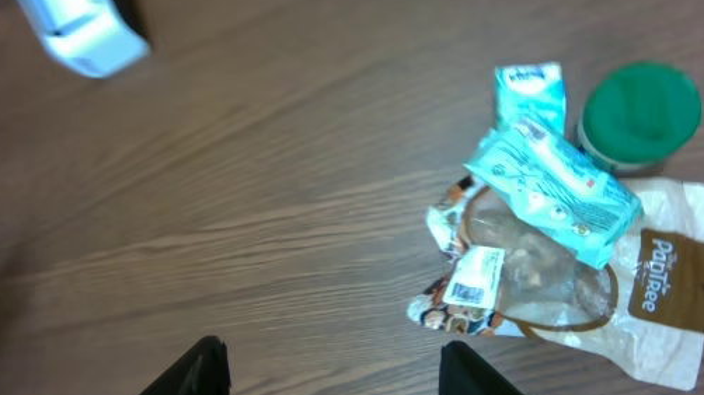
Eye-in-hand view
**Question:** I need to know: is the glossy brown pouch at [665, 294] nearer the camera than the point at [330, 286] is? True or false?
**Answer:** true

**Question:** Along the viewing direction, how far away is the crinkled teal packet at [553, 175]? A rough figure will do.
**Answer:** 34cm

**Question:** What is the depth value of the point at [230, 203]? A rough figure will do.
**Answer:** 48cm

